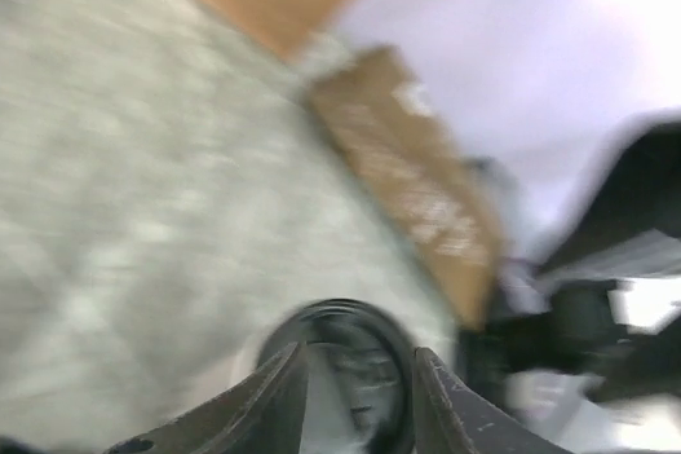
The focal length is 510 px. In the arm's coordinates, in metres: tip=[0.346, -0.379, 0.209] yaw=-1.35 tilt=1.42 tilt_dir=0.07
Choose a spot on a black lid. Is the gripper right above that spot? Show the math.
Black lid: pixel (357, 441)
Spot straight below the gripper: (133, 445)
Gap right in the image: about 0.067 m
Gap up in the image: about -0.003 m
Image right, in the arm's axes = (cos(yaw), sin(yaw)) = (cos(-1.35), sin(-1.35)) = (0.219, -0.976)
Image up, in the arm's axes = (-sin(yaw), cos(yaw)) = (0.976, 0.219)
Move = gap right * image right + gap up * image up = 0.067 * (0.219, -0.976) + (-0.003) * (0.976, 0.219) = (0.012, -0.066) m
Target = tip + move = (0.346, -0.379) + (0.012, -0.066) = (0.358, -0.445) m
Distance to move = sqrt(0.012^2 + (-0.066)^2) = 0.067 m
Lined up (within 0.02 m)? 0.067 >= 0.02, so no
